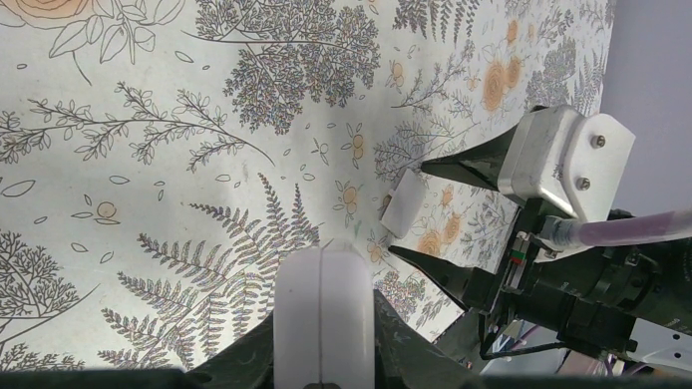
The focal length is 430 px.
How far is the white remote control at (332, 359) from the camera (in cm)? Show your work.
Real size ≈ 1.6 cm
Opposite edges: (273, 361), (374, 359)
Apparent size = √((374 - 273)² + (361 - 359)²) = 101 px
Depth = focal length · real size / apparent size = 430 · 1.6 / 101 = 6.8 cm
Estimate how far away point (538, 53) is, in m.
0.463
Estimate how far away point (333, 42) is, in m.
0.253
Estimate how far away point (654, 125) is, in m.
0.657
